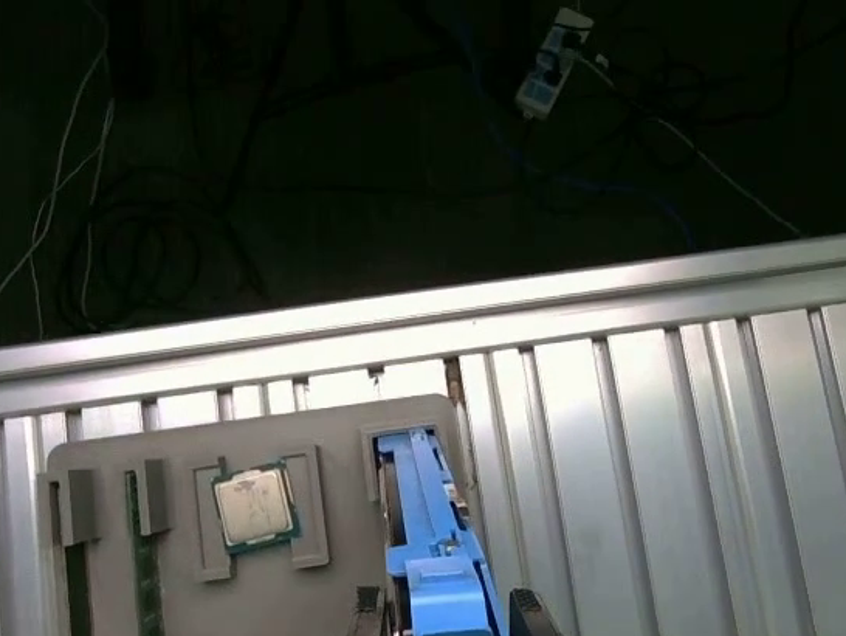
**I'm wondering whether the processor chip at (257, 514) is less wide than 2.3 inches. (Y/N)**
Y

